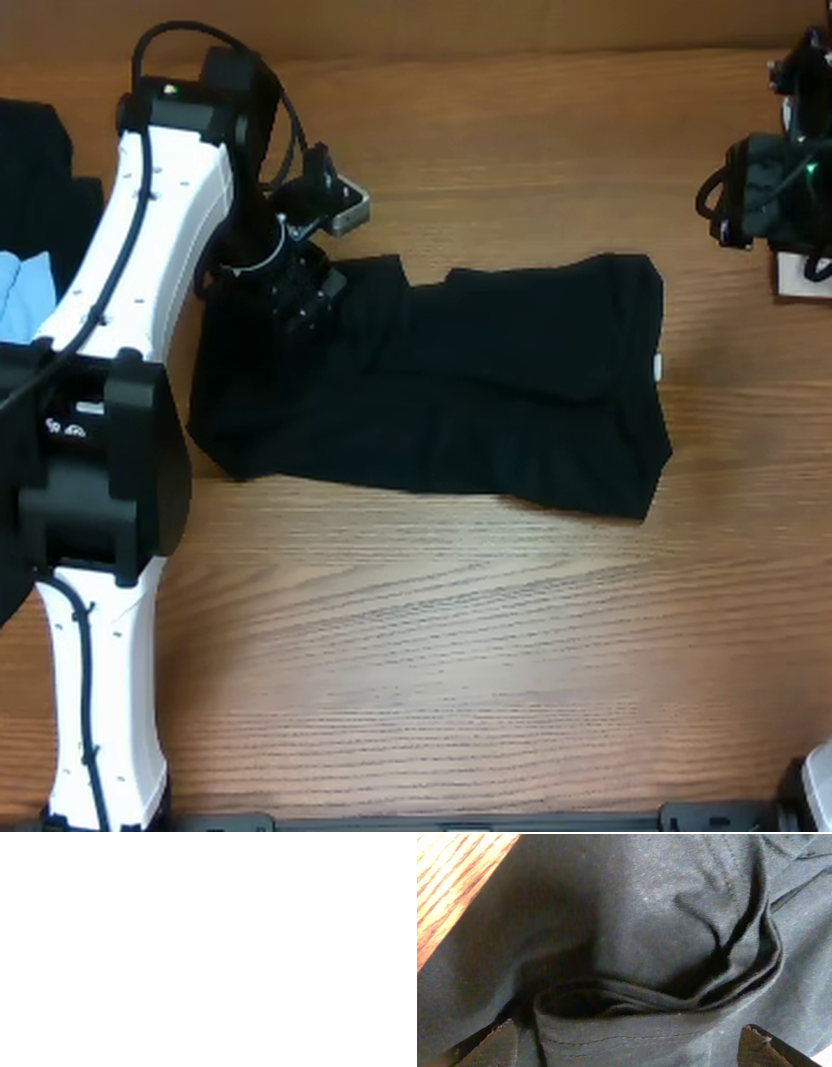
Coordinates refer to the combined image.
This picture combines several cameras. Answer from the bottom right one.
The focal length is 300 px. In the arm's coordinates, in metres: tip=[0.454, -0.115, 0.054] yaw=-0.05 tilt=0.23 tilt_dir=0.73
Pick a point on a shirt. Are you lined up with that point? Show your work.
Shirt: at (638, 885)
Where the gripper would land: (610, 968)
Error right in the picture ~ 0.013 m
Error up in the picture ~ 0.041 m
Picture right, in the arm's axes = (cos(yaw), sin(yaw)) = (cos(-0.05), sin(-0.05)) = (0.999, -0.050)
Picture up, in the arm's axes = (-sin(yaw), cos(yaw)) = (0.050, 0.999)
Move = error right * picture right + error up * picture up = 0.013 * (0.999, -0.050) + 0.041 * (0.050, 0.999) = (0.015, 0.040) m
Goal = tip + move = (0.454, -0.115) + (0.015, 0.040) = (0.469, -0.075) m
Length of the move = sqrt(0.015**2 + 0.040**2) = 0.043 m
Lined up (within 0.02 m)? 0.043 >= 0.02, so no
